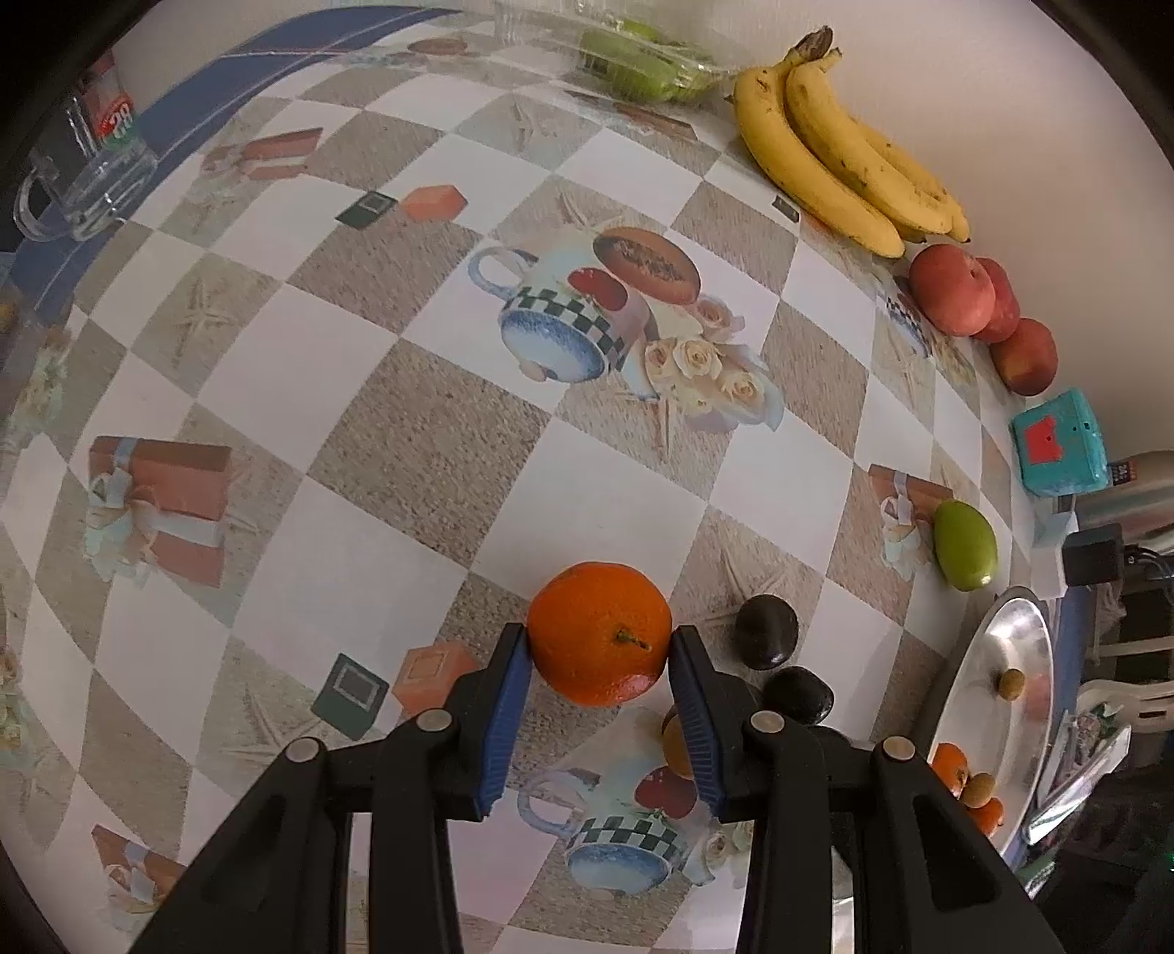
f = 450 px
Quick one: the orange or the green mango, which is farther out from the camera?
The green mango lies farther out.

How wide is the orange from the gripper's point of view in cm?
About 4cm, judging by the image.

